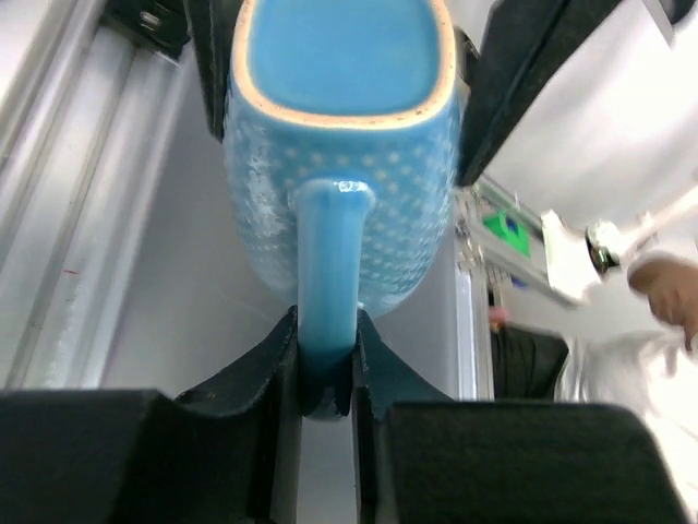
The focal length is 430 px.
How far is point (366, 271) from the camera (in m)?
0.12
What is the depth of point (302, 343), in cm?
10.7
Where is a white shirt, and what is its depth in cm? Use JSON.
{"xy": [638, 371], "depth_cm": 84.9}
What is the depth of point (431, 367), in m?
0.52
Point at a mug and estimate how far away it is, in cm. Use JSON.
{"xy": [343, 108], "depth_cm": 8.8}
